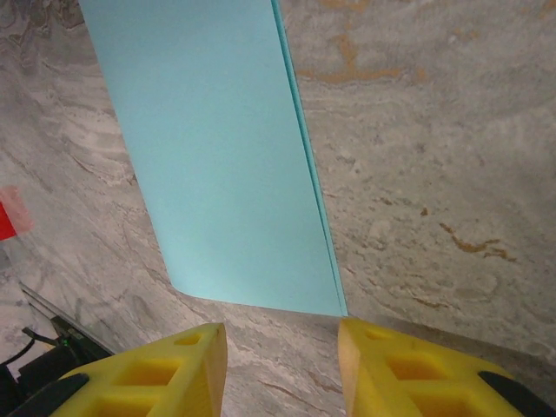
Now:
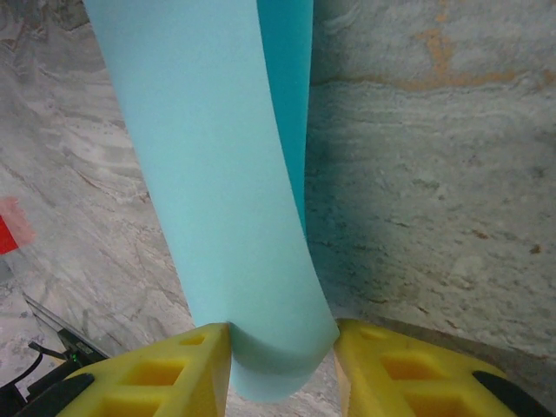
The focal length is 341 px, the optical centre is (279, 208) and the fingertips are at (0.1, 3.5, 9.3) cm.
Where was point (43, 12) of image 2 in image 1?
[47, 11]
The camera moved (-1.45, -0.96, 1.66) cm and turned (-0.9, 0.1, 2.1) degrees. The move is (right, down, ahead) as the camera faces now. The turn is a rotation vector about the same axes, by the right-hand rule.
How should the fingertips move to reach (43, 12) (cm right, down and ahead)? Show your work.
Same point in image 1: (47, 11)
Lens distortion: small
Corrected for the turn = (47, 11) rotated by (0.9, -0.1, -2.1) degrees = (37, 12)
Disparity in x = 37 - 43 = -6 px, too small to triangulate
Depth ≈ 14.4 cm
Right of the camera ≈ -10.1 cm
Down from the camera ≈ -8.4 cm
Offset = (right, down, depth) - fingertips = (-10.1, -8.4, 14.4) - (0.1, 3.5, 9.3) = (-10.2, -11.9, 5.1) cm
Would closing now pinch that exact spot? no
